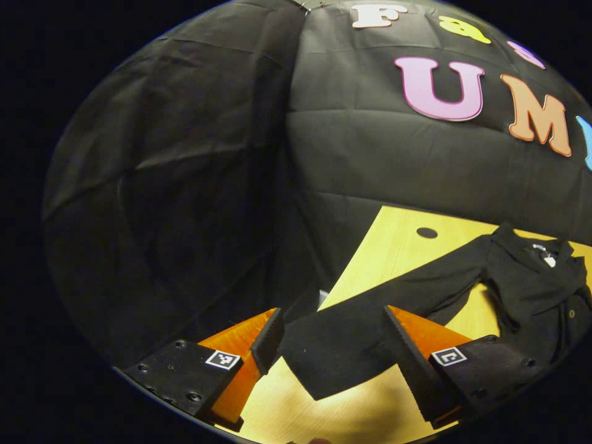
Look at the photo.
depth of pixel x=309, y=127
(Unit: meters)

Around 0.636m

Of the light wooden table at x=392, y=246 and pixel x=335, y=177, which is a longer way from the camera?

Pixel x=335, y=177

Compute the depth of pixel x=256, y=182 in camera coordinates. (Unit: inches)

Around 21.1in

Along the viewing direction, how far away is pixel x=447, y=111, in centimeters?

Around 36.5cm

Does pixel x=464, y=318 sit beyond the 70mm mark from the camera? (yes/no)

Yes

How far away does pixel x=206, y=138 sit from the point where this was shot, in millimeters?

Around 364mm

